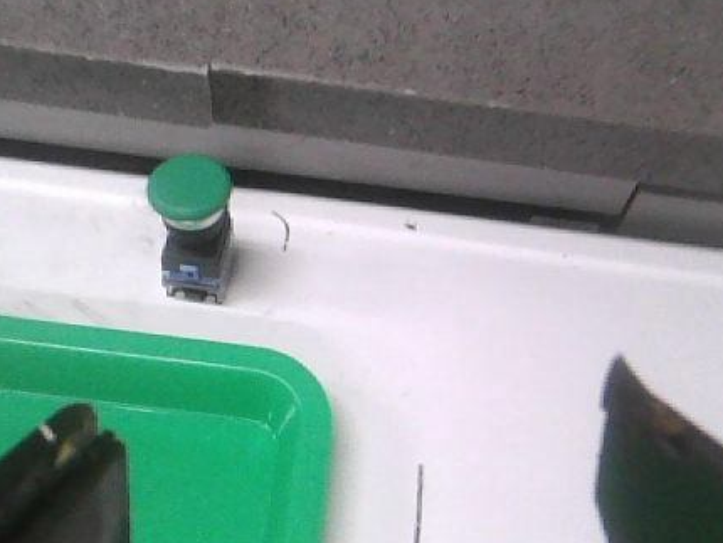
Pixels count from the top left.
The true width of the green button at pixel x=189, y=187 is 4 centimetres.
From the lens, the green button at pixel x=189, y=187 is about 37 centimetres away.
